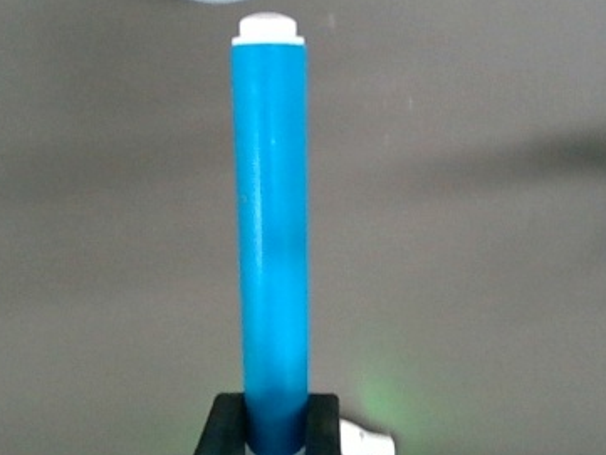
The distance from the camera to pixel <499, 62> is 45.6 centimeters.
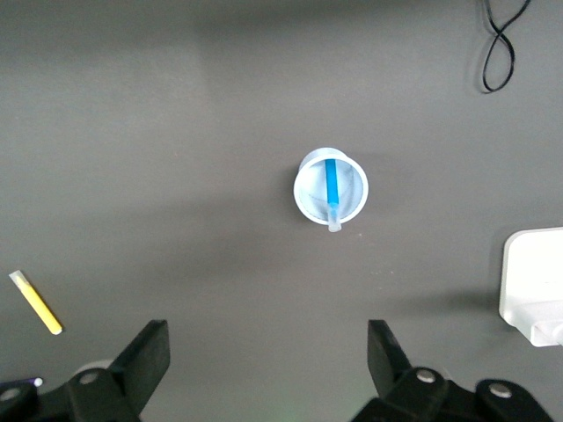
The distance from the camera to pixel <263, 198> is 52.9 centimeters.
